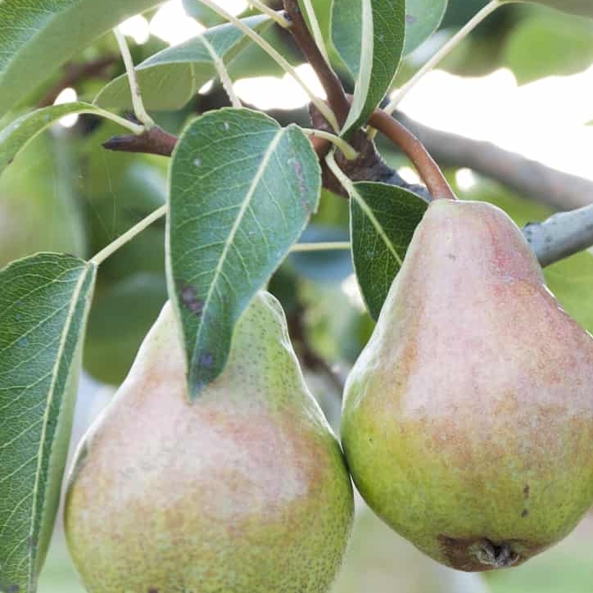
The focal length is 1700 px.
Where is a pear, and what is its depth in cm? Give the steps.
Location: (480, 400)
Edge pixels: (459, 202), (495, 565)
Size in pixels = sqrt((495 - 459)**2 + (565 - 202)**2) = 365 px
Actual size ~ 8.9 cm
Distance = focal length * actual size / size in pixels = 1700 * 8.9 / 365 = 41.5 cm
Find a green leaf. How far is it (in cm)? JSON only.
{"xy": [15, 415], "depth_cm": 42.0}
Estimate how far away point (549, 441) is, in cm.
40.4
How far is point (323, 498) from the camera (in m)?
0.415
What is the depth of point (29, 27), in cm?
43.0
